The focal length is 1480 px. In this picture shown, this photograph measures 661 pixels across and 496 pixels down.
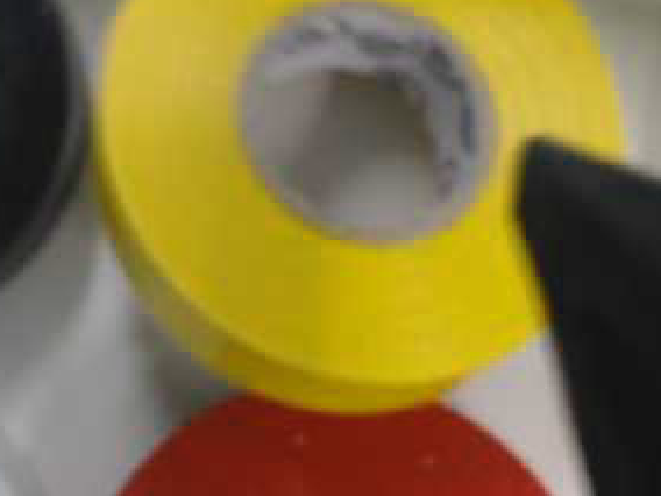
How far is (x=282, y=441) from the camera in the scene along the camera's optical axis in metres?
0.21

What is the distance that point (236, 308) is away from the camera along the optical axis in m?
0.18

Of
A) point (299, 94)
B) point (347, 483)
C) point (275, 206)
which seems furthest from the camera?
point (299, 94)

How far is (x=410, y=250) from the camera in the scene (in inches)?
7.43

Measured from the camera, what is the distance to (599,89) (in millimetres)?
194

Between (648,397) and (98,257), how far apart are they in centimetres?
11.0

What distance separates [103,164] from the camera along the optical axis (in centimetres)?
19.3

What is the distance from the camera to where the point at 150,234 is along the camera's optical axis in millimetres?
185

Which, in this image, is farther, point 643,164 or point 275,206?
point 643,164

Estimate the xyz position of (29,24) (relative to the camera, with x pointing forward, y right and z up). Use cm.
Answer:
(20.4, -4.2, 3.1)

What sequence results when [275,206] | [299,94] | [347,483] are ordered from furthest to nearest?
[299,94], [347,483], [275,206]

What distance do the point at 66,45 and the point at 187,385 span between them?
0.184ft

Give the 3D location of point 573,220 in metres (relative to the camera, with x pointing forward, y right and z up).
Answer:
(0.140, 0.022, 0.003)

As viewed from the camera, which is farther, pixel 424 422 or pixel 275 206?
pixel 424 422

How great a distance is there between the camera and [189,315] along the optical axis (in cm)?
18.9

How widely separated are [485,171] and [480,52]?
0.61 inches

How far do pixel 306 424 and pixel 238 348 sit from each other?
0.083ft

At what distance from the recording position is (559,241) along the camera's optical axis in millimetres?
145

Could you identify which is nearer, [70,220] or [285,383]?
[285,383]

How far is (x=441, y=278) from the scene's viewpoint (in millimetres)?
189

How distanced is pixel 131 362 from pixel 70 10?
5.5 centimetres

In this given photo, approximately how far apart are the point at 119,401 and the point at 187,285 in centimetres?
4.9

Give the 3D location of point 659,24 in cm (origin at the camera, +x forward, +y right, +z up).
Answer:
(23.1, 5.1, 3.4)
